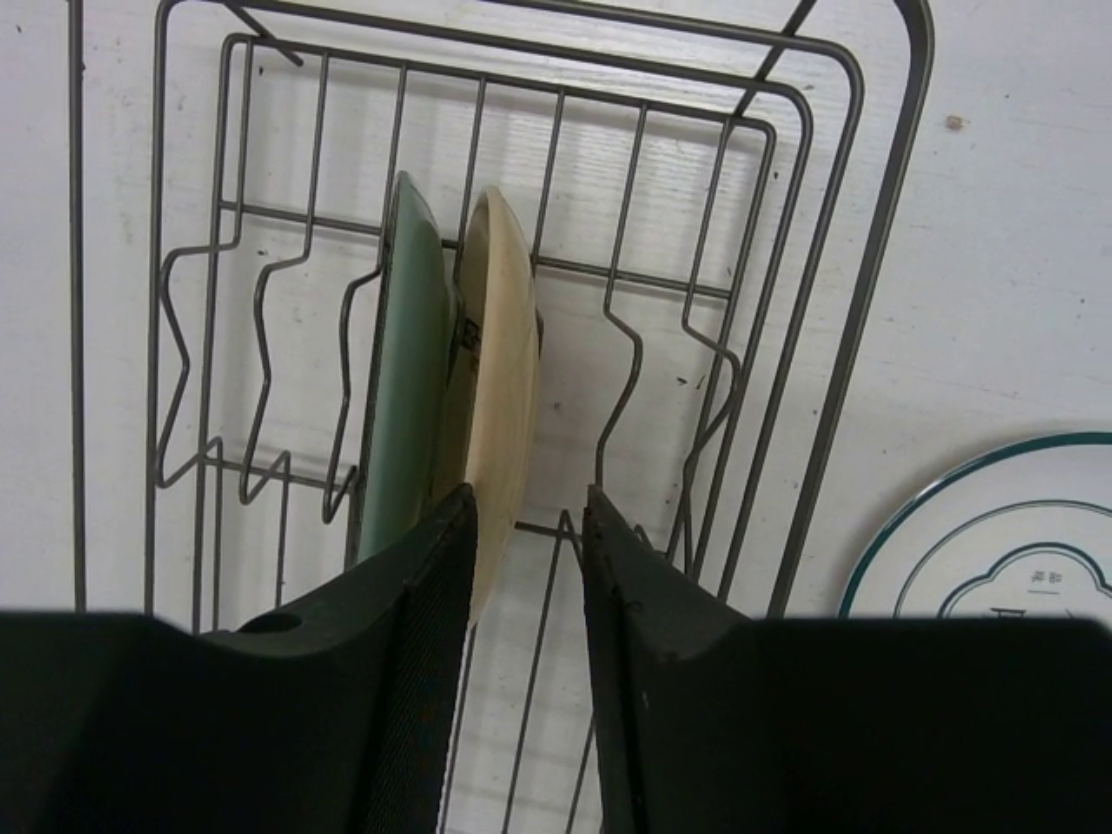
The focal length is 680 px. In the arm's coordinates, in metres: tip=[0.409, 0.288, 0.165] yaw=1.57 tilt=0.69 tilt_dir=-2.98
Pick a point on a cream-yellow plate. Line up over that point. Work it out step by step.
Cream-yellow plate: at (496, 369)
Where the gripper would land: (589, 395)
Gap right in the image ≈ -0.010 m
Gap up in the image ≈ 0.027 m
Image right, in the arm's axes = (cos(yaw), sin(yaw)) = (cos(1.57), sin(1.57)) = (0.001, 1.000)
Image up, in the arm's axes = (-sin(yaw), cos(yaw)) = (-1.000, 0.001)
Move = gap right · image right + gap up · image up = -0.010 · (0.001, 1.000) + 0.027 · (-1.000, 0.001) = (-0.027, -0.010) m
Goal = tip + move = (0.409, 0.288) + (-0.027, -0.010) = (0.382, 0.278) m
Length of the move = √((-0.027)² + (-0.010)²) = 0.029 m
Lined up already (within 0.02 m)? 0.029 ≥ 0.02, so no
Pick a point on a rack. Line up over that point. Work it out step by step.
Rack: at (723, 113)
Where the gripper would land: (589, 395)
Gap right in the image ≈ 0.051 m
Gap up in the image ≈ 0.112 m
Image right, in the arm's axes = (cos(yaw), sin(yaw)) = (cos(1.57), sin(1.57)) = (0.001, 1.000)
Image up, in the arm's axes = (-sin(yaw), cos(yaw)) = (-1.000, 0.001)
Move = gap right · image right + gap up · image up = 0.051 · (0.001, 1.000) + 0.112 · (-1.000, 0.001) = (-0.112, 0.051) m
Goal = tip + move = (0.409, 0.288) + (-0.112, 0.051) = (0.297, 0.339) m
Length of the move = √((-0.112)² + 0.051²) = 0.123 m
Lined up already (within 0.02 m)? 0.123 ≥ 0.02, so no
